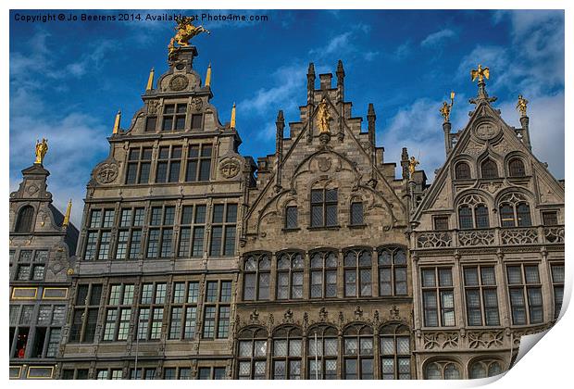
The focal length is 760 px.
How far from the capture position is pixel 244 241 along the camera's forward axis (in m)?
26.2

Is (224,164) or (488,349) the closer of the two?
(488,349)

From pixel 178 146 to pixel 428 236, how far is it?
388 inches

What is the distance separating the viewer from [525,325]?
75.8ft

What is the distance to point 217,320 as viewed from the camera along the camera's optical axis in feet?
82.5

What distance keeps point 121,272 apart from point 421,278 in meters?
10.2

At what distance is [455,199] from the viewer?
1000 inches

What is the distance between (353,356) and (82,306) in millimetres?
9382

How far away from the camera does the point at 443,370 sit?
2319 centimetres

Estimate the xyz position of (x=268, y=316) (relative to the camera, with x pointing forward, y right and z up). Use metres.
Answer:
(24.92, -0.59, -3.97)

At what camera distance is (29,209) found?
27906 mm

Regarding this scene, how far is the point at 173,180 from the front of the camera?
91.6 feet

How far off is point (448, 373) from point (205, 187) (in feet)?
34.7

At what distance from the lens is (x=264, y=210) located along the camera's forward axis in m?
26.7

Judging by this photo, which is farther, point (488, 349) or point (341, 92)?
point (341, 92)

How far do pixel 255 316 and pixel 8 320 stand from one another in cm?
840

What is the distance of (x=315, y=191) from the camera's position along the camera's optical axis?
87.7 ft

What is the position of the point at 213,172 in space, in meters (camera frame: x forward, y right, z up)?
(27.59, -2.66, 0.78)

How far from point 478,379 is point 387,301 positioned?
3662 mm

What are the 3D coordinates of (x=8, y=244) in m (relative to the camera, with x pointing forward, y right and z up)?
(26.20, -9.53, -1.73)
